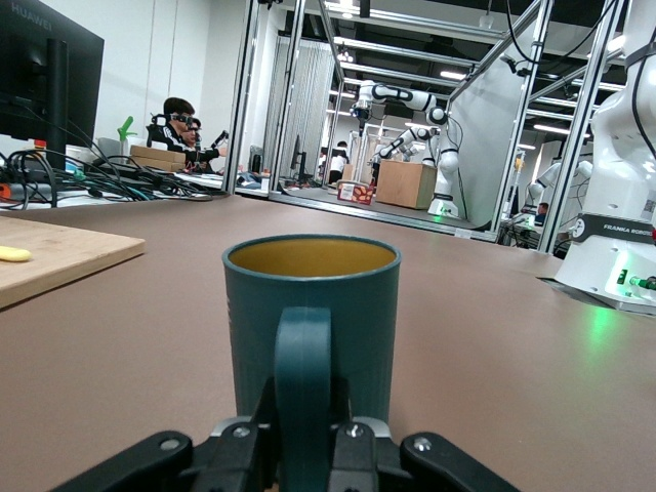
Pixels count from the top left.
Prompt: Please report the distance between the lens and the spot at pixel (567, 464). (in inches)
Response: 8.8 inches

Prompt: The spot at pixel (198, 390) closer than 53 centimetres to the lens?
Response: Yes

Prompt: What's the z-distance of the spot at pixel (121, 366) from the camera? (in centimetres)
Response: 24.2 centimetres

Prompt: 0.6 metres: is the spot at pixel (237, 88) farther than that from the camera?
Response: Yes

